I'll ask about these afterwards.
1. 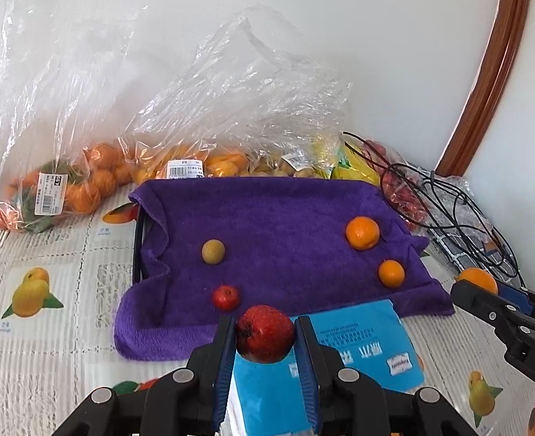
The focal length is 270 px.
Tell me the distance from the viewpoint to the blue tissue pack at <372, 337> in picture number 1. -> approximately 18.7cm
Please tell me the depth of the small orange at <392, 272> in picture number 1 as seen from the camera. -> approximately 29.2cm
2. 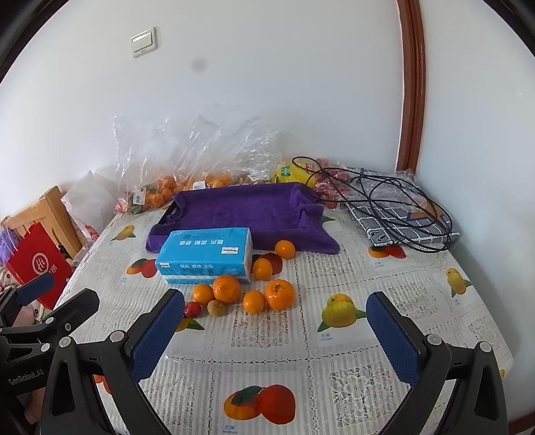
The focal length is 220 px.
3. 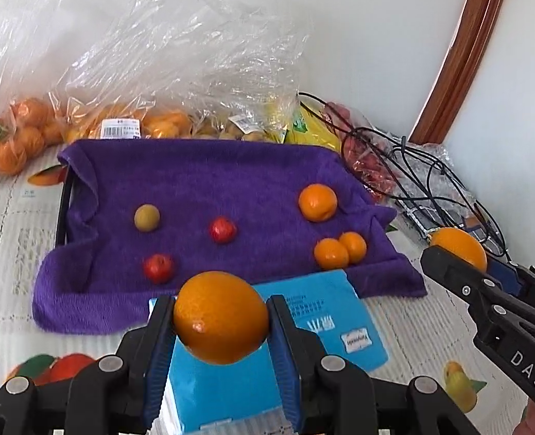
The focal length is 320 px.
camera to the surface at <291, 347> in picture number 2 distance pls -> approximately 23.6cm
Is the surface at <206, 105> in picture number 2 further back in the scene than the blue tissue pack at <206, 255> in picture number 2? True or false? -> true
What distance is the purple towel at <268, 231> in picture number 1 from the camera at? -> approximately 33.6cm
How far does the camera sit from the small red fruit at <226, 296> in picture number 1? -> approximately 23.5cm
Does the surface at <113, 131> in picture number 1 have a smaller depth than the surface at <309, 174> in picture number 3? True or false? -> true
